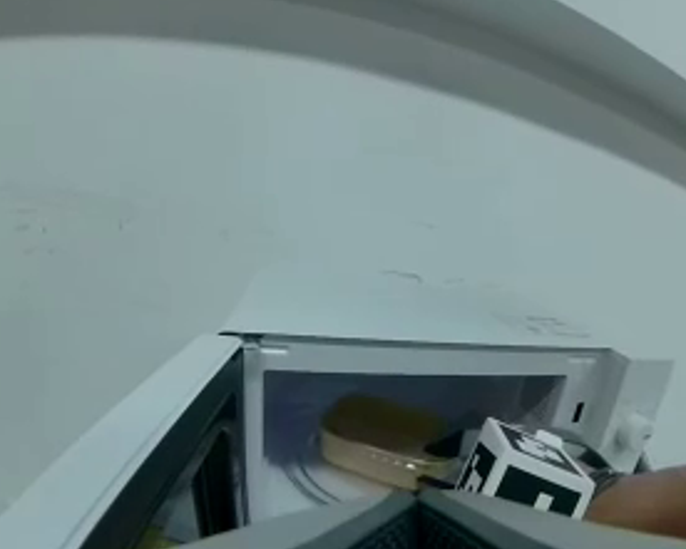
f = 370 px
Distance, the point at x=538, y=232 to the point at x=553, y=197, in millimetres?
I'd say 81 mm.
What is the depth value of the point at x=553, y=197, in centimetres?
Its depth is about 69.3 cm.
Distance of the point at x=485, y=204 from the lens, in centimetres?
67.8 cm, roughly.
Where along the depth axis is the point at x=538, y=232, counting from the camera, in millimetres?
About 700 mm from the camera.
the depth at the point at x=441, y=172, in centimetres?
It's 66.0 cm away.
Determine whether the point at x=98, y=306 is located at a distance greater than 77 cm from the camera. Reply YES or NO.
NO
